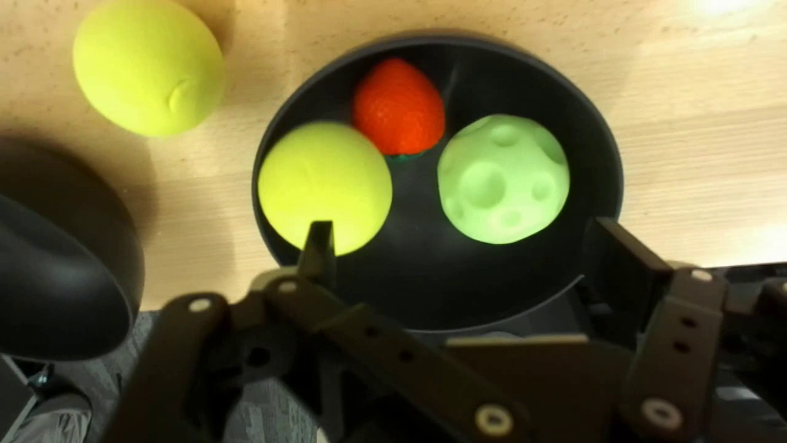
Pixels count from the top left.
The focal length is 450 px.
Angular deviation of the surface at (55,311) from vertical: 26 deg
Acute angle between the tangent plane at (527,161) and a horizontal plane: 48 deg
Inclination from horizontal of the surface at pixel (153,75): 31 deg
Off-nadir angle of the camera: 41 deg
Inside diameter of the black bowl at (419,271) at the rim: 16.3cm
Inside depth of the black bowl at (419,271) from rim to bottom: 6.2cm
